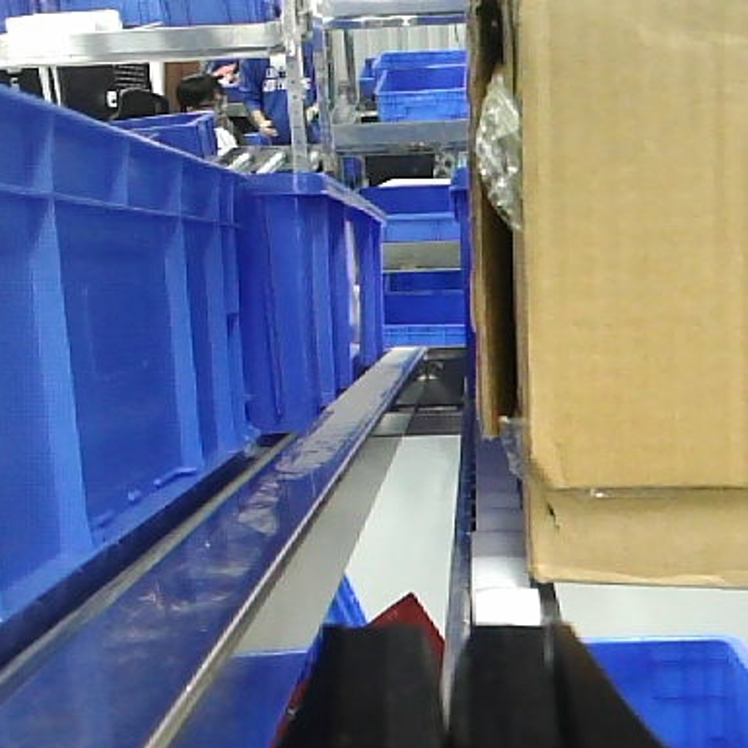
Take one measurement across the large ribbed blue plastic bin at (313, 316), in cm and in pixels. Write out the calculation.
Physical size ≈ 16.6 cm
Endpoints: (308, 173), (317, 413)
Size in the image = √((317 − 308)² + (413 − 173)²) = 240 px
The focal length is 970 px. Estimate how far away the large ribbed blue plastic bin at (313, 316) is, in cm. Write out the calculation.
Depth = focal length × physical size / size in the image = 970 × 16.6 / 240 = 67.1 cm
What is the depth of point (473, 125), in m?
0.326
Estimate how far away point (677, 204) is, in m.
0.273
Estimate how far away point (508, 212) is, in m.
0.289
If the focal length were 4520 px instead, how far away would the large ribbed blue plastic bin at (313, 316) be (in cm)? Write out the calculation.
Depth = focal length × physical size / size in the image = 4520 × 16.6 / 240 = 312.6 cm
